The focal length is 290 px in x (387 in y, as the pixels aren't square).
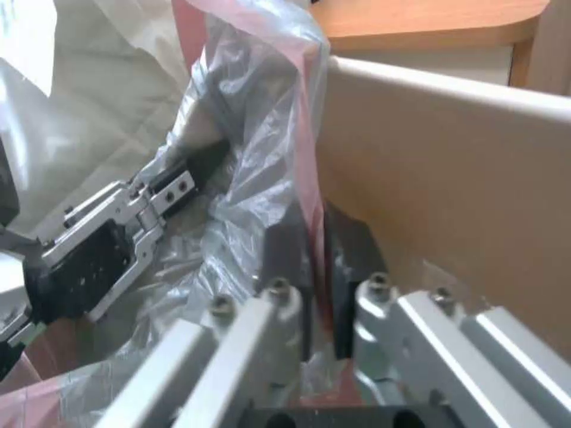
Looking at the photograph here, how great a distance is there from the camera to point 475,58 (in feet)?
0.883

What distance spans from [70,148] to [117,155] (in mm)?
44

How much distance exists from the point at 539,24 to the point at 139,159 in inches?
15.94

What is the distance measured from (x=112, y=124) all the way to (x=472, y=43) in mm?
358

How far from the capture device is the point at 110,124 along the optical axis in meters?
0.305

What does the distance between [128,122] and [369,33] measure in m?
0.282

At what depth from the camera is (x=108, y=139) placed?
1.001ft

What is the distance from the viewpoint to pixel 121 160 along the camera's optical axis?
318mm

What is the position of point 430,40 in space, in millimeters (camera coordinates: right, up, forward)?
(140, 125, 273)

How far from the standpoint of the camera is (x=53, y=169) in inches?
10.79

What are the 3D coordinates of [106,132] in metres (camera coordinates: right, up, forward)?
(-0.190, 0.065, 0.303)

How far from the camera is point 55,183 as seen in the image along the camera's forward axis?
28.0cm

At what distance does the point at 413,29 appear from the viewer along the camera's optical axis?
0.949ft

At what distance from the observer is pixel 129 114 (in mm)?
321
